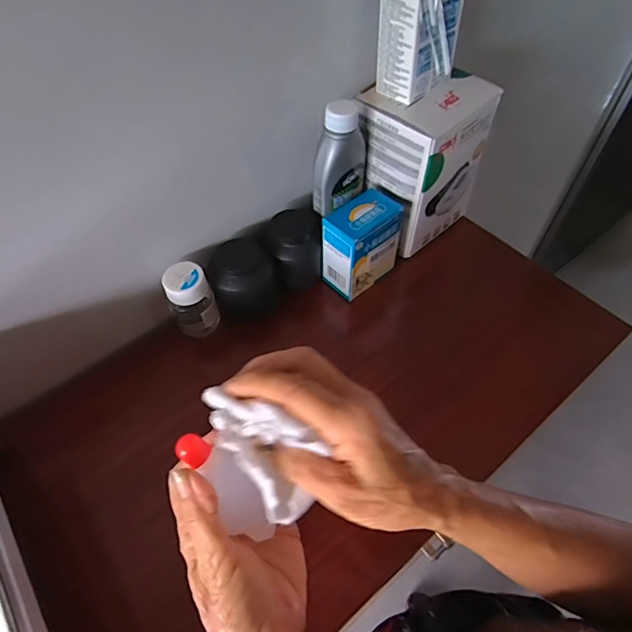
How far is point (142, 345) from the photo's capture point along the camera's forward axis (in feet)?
1.641

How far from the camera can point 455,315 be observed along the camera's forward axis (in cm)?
58.7

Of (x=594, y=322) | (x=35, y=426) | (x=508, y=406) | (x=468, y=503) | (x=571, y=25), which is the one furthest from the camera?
(x=571, y=25)

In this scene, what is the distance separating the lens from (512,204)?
55.80 inches

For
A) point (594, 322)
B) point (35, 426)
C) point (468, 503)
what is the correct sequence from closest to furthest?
point (468, 503) → point (35, 426) → point (594, 322)

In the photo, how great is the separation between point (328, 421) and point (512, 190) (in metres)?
1.336

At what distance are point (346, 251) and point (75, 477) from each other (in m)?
0.336

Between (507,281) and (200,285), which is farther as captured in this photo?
(507,281)

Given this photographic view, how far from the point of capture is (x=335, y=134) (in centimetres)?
43.8

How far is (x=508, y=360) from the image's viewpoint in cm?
56.9

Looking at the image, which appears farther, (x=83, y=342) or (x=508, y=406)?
(x=508, y=406)

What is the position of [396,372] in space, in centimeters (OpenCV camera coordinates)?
(11.2, 8.0, 66.2)

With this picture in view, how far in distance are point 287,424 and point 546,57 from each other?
4.148 ft

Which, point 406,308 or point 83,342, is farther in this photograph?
point 406,308

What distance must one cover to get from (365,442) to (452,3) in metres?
0.383

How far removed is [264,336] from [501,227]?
1174 millimetres

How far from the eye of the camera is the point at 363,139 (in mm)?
470

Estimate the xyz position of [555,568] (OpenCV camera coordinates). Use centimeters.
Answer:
(14.5, 15.3, 28.8)

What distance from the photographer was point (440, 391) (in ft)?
2.098

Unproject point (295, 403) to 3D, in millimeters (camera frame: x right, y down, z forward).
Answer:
(-11, 47, 255)

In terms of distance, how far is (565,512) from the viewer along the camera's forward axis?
0.304 metres

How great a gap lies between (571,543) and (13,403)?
1.480ft

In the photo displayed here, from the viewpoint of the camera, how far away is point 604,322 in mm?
500
